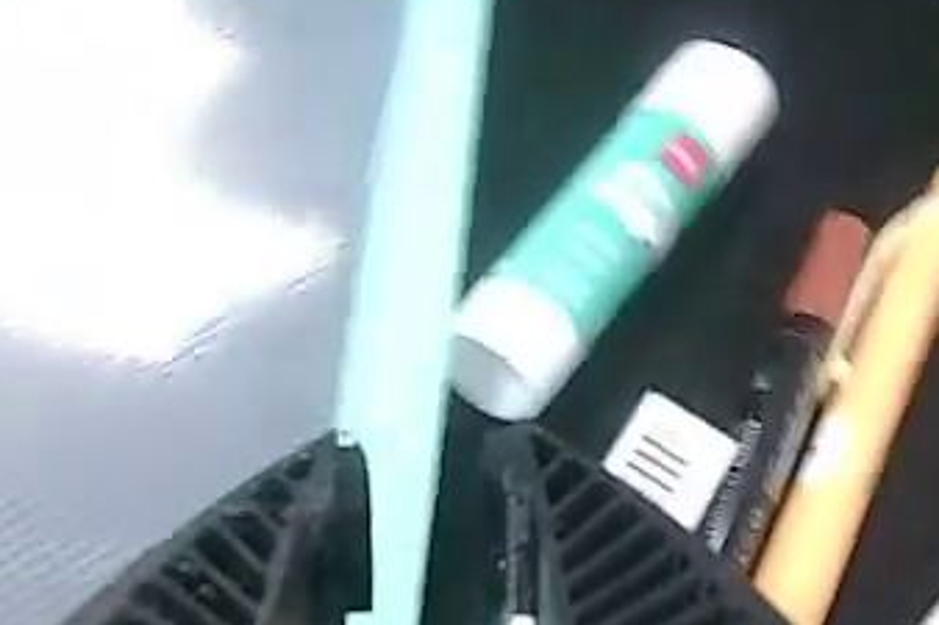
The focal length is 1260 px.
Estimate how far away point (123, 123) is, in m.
0.218
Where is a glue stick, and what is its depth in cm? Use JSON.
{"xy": [554, 290], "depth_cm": 20.3}
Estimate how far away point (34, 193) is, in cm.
20.9
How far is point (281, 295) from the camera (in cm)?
20.7
